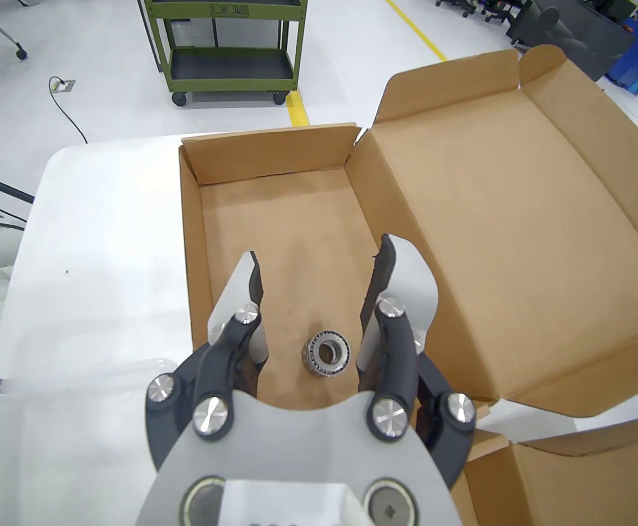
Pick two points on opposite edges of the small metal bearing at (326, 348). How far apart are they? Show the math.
Physical size ≈ 3.7 cm
Opposite edges: (326, 330), (326, 376)
Size in pixels = 376 − 330 = 46 px
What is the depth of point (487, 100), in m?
0.270
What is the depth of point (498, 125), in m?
0.255
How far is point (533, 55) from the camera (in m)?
0.239
